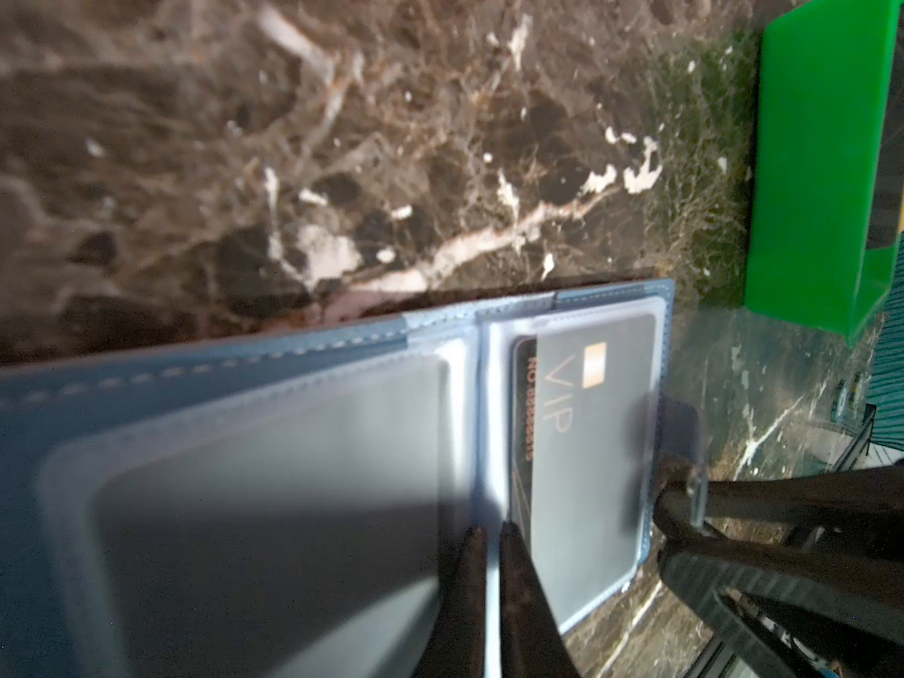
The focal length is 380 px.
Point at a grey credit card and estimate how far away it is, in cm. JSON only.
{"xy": [585, 385], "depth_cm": 10.3}
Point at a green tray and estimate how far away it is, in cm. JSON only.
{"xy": [818, 278], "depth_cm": 15.3}
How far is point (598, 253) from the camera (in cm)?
11.2
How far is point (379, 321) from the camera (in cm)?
7.2
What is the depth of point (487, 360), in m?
0.08
